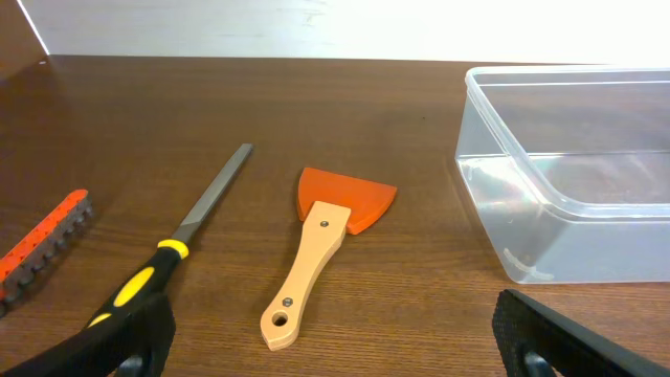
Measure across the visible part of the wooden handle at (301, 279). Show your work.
Actual span ≈ 12.7 cm
Edge pixels: (270, 349), (335, 205)
Apparent span = √((335 - 270)² + (349 - 205)²) = 158 px
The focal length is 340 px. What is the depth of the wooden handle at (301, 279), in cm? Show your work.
Distance from the camera = focal length · actual span / apparent span = 340 · 12.7 / 158 = 27.3 cm
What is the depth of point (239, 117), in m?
0.447
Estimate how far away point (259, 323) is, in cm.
24.0
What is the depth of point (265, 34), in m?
0.581
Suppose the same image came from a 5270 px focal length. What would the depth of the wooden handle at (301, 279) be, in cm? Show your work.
Distance from the camera = focal length · actual span / apparent span = 5270 · 12.7 / 158 = 423.6 cm
